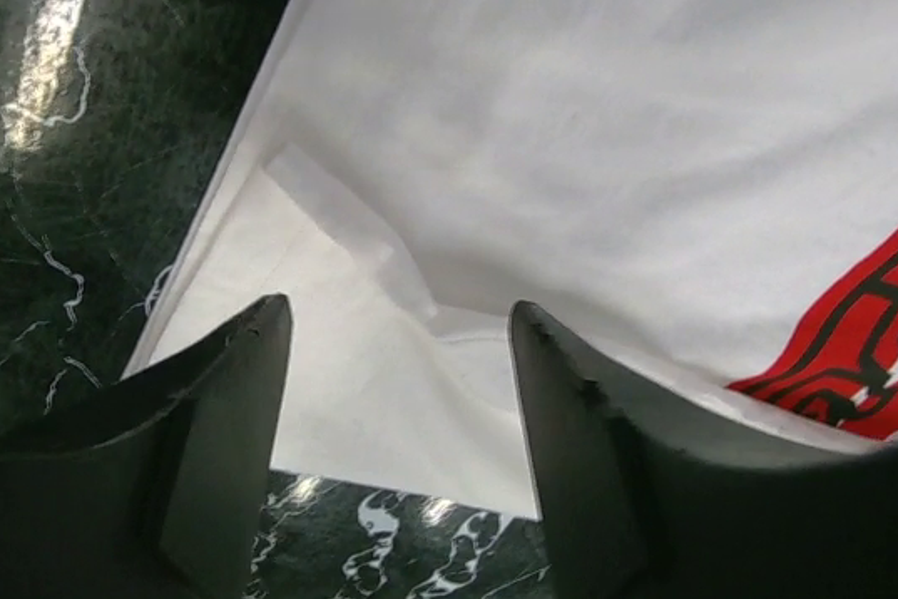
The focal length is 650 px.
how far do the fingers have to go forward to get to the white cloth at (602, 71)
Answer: About 6.0 centimeters
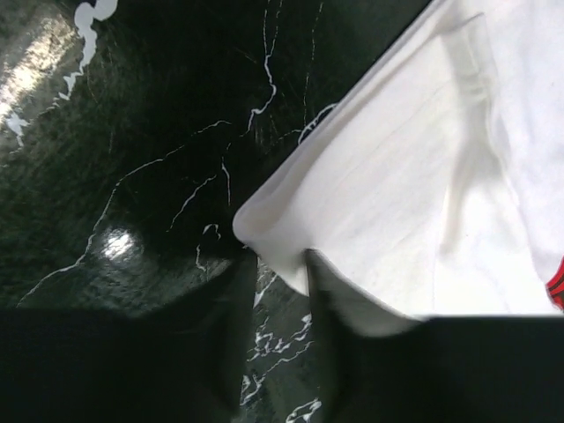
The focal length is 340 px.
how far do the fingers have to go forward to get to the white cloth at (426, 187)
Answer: About 3.5 centimeters
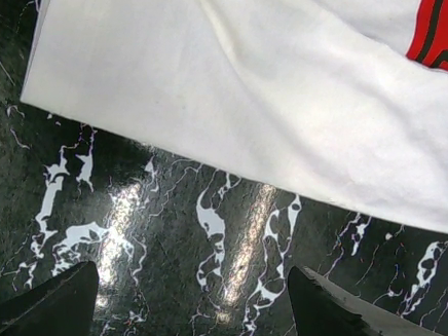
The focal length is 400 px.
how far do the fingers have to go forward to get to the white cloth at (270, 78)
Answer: About 14.0 centimeters
